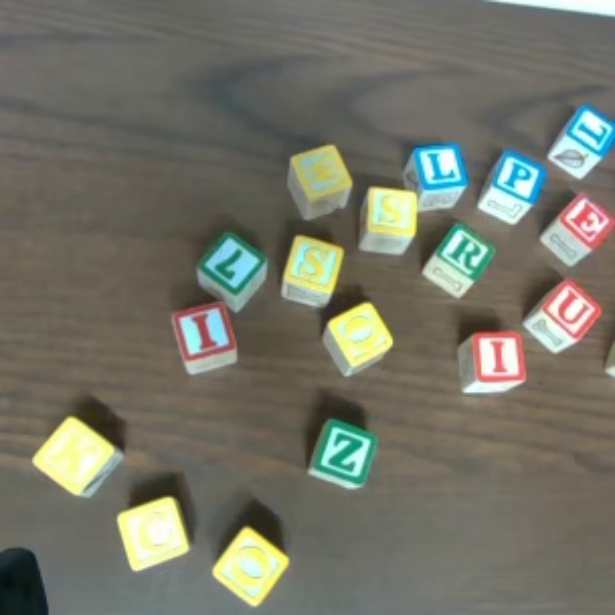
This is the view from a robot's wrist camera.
the location of the yellow wooden cube at column 152, row 529 relative to the blue-faced cube at column 435, row 177, in camera left/right, up/down, forward/back: 154 millimeters to the left, 201 millimeters down and 77 millimeters back
Vertical direction in the photo, the blue-faced cube at column 435, row 177 to the block at column 251, row 565: down.
With respect to the blue-faced cube at column 435, row 177, the block at column 251, row 565 is positioned to the left in the frame.
